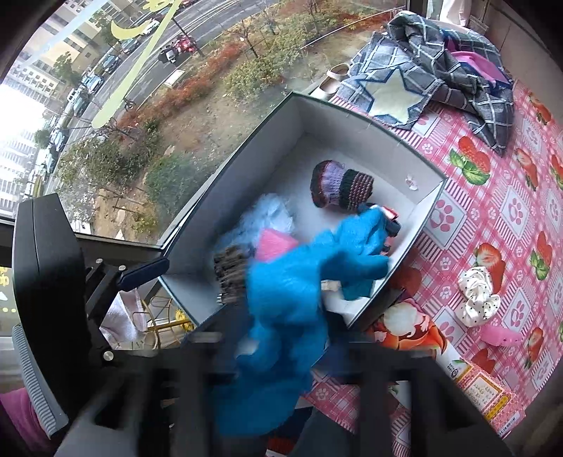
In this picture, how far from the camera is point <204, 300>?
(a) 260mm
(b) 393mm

(a)

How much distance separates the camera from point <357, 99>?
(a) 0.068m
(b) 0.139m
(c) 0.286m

(c)

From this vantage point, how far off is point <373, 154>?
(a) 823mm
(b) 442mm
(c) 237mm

(c)

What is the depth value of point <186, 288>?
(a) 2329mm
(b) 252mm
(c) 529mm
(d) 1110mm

(b)

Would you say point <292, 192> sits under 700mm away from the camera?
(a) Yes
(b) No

(a)

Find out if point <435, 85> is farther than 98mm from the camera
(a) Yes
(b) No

(a)

